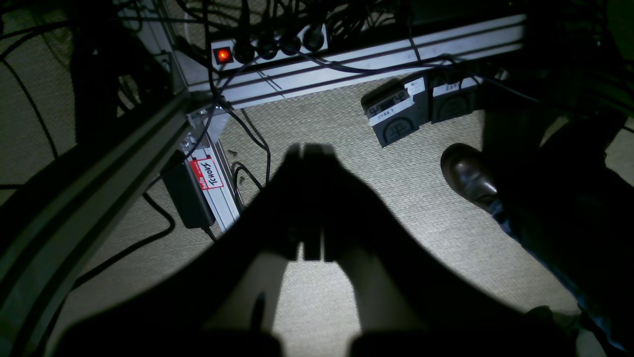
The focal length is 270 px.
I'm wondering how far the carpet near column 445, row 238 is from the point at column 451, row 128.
Between the point at column 451, row 128 and the carpet near column 445, row 238, the distance is 37.3 cm.

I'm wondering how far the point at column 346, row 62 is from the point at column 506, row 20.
Between the point at column 506, row 20 and the point at column 346, row 62, the distance is 28.1 cm.

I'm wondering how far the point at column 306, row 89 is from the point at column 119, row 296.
Between the point at column 119, row 296 and the point at column 306, row 89, the distance is 91.9 cm.

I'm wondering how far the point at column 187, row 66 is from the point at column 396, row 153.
Between the point at column 396, row 153 and the point at column 187, row 66, the distance is 48.7 cm.

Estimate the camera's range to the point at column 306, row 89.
The range from the camera to the point at column 306, row 89 is 50.8 cm.

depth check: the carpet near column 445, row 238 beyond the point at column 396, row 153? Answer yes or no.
Yes.

